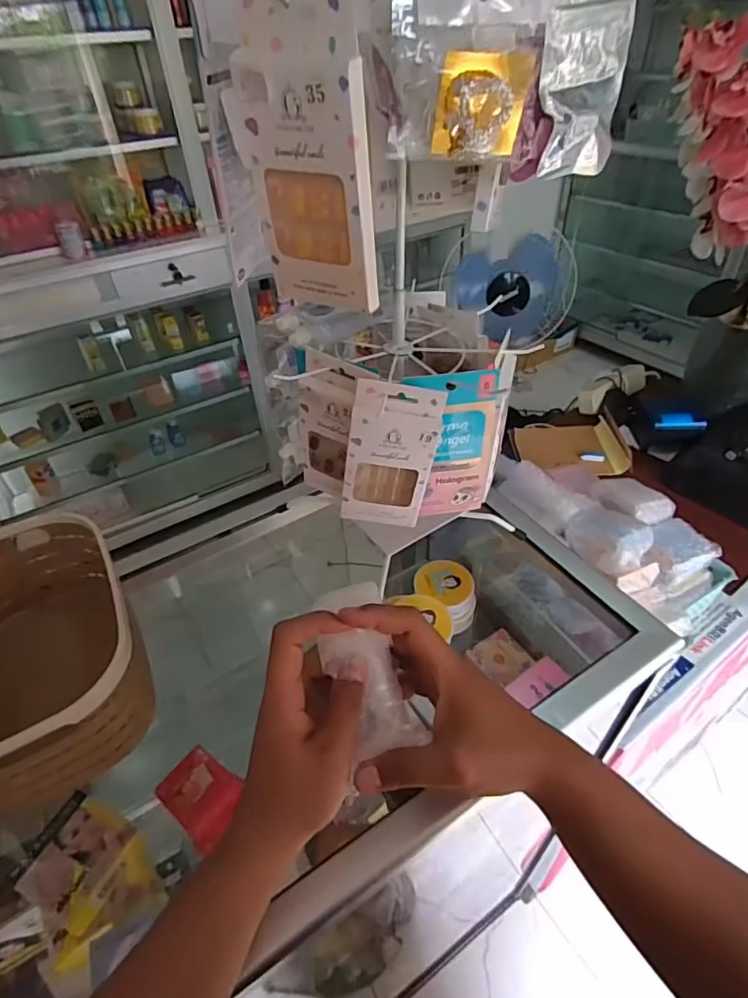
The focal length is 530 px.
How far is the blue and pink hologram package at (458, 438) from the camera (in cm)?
45.3
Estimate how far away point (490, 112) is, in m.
0.248
